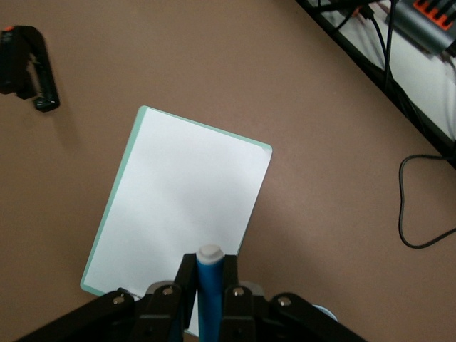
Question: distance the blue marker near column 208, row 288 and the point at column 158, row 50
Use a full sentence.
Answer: The distance separating the blue marker near column 208, row 288 and the point at column 158, row 50 is roughly 408 millimeters.

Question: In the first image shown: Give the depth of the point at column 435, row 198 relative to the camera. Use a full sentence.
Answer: Along the camera's viewing axis, the point at column 435, row 198 is 388 millimeters out.

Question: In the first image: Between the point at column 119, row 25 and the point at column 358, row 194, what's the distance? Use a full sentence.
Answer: A straight line from the point at column 119, row 25 to the point at column 358, row 194 would be 464 millimeters long.

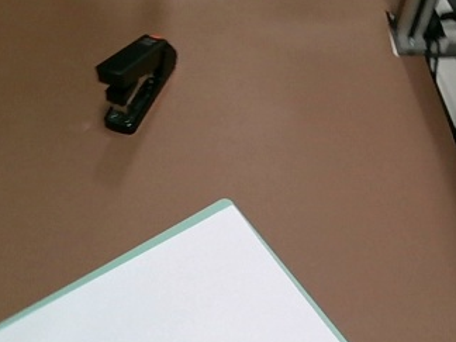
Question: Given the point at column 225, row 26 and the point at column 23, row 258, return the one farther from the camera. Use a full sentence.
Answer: Between the point at column 225, row 26 and the point at column 23, row 258, the object deeper in the scene is the point at column 225, row 26.

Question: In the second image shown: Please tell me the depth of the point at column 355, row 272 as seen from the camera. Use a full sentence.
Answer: The camera sees the point at column 355, row 272 at a depth of 553 millimeters.

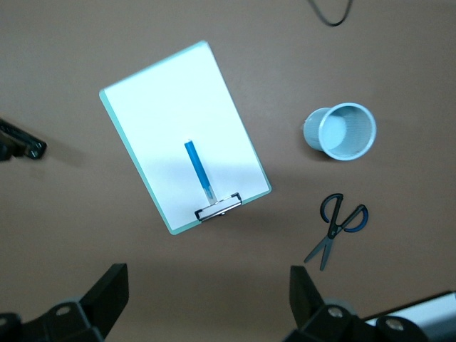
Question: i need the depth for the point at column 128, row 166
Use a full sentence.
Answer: In camera coordinates, the point at column 128, row 166 has a depth of 534 millimeters.

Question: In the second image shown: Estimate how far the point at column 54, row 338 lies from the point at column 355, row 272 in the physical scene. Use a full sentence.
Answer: As the crow flies, the point at column 355, row 272 to the point at column 54, row 338 is 300 millimeters.

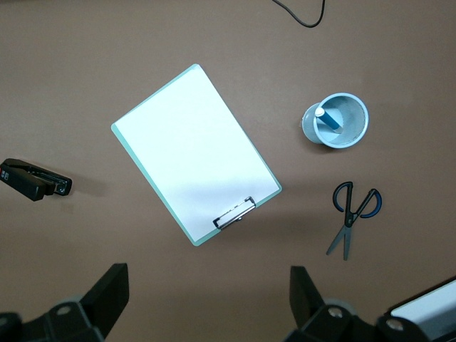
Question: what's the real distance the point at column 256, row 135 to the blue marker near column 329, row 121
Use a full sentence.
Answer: The real-world distance between the point at column 256, row 135 and the blue marker near column 329, row 121 is approximately 141 millimeters.

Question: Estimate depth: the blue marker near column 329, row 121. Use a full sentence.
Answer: The blue marker near column 329, row 121 sits 490 millimeters from the camera.

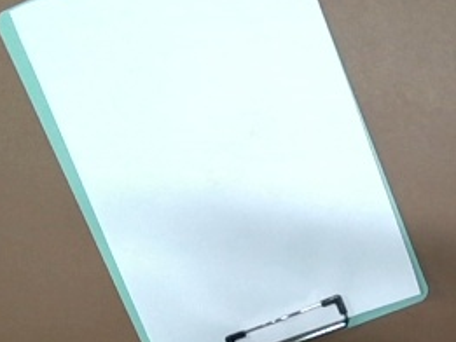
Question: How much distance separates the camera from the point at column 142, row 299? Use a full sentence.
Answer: The point at column 142, row 299 lies at roughly 526 millimeters from the camera.

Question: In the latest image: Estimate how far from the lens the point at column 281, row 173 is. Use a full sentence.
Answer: The z-distance from the camera to the point at column 281, row 173 is 499 millimeters.

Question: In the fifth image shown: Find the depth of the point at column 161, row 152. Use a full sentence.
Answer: The photo places the point at column 161, row 152 at a depth of 516 millimeters.

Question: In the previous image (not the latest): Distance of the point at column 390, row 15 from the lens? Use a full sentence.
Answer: Relative to the camera, the point at column 390, row 15 sits at a depth of 518 millimeters.

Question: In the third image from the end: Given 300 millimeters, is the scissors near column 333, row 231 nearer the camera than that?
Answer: no

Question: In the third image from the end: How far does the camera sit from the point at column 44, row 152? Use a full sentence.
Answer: The distance between the camera and the point at column 44, row 152 comes out to 529 millimeters.

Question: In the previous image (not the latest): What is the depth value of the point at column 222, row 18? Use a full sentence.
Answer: The distance between the lens and the point at column 222, row 18 is 534 millimeters.

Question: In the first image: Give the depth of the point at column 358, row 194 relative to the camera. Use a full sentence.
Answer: Relative to the camera, the point at column 358, row 194 sits at a depth of 400 millimeters.

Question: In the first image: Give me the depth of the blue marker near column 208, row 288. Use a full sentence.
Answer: The depth of the blue marker near column 208, row 288 is 147 millimeters.

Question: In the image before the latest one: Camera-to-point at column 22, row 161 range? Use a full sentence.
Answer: The photo places the point at column 22, row 161 at a depth of 578 millimeters.

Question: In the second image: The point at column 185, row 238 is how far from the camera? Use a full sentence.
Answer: In camera coordinates, the point at column 185, row 238 has a depth of 577 millimeters.

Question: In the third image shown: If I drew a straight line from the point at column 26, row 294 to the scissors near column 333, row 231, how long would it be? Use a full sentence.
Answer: In the real scene, the point at column 26, row 294 and the scissors near column 333, row 231 are separated by 653 millimeters, point to point.

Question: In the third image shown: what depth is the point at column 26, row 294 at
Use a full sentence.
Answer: The point at column 26, row 294 is at a depth of 577 millimeters.

